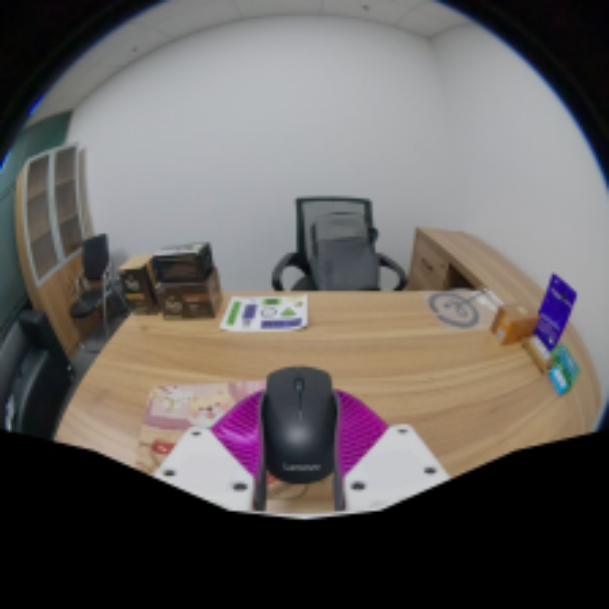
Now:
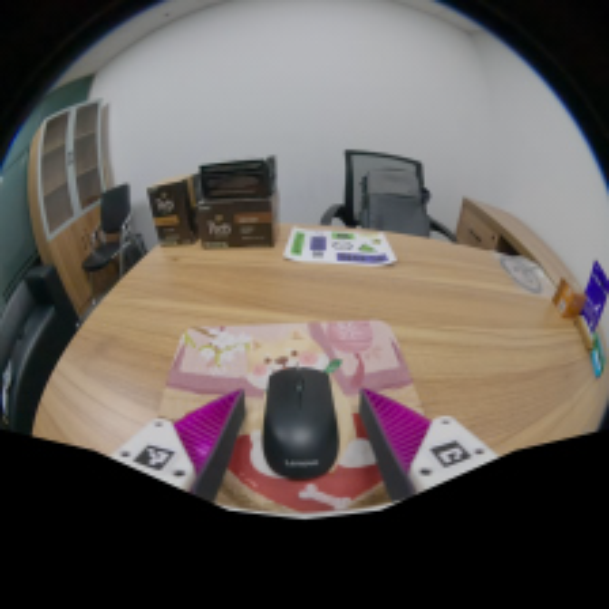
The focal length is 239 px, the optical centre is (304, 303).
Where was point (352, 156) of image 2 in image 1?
[302, 203]
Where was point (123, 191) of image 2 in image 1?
[102, 240]
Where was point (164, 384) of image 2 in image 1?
[141, 422]
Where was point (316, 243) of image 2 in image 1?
[248, 311]
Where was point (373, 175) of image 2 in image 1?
[321, 222]
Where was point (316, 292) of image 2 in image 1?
[239, 357]
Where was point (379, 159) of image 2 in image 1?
[328, 203]
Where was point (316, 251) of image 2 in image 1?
[246, 320]
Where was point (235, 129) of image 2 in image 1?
[198, 180]
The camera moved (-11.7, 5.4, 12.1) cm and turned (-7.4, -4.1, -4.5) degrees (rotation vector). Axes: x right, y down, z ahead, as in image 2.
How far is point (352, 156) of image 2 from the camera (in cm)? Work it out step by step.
Match in image 1: (302, 203)
Lens distortion: too large to triangulate
Depth by eye ≈ 102.3 cm
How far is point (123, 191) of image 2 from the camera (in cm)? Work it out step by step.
Match in image 1: (102, 240)
Lens distortion: too large to triangulate
Depth by eye ≈ 124.7 cm
